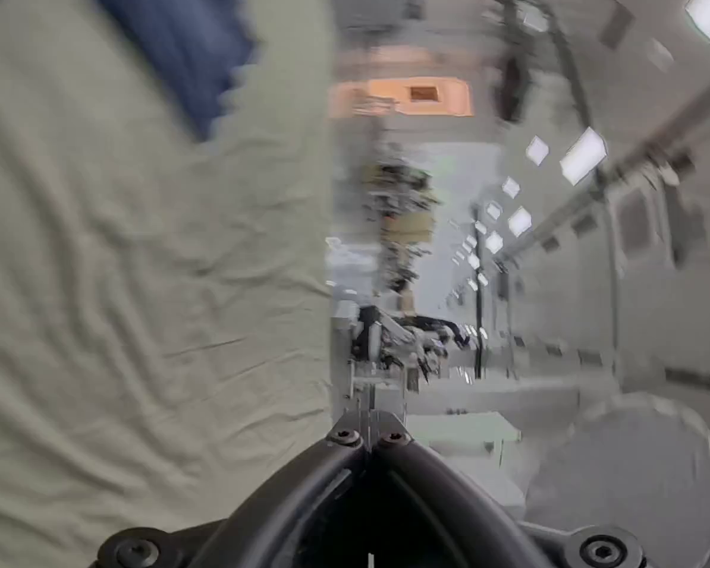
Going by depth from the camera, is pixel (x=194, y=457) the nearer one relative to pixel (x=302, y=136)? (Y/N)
Y
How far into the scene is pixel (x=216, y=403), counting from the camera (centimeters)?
53.6
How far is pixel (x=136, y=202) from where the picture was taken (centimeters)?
31.4
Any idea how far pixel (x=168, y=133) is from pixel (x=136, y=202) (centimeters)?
9.5
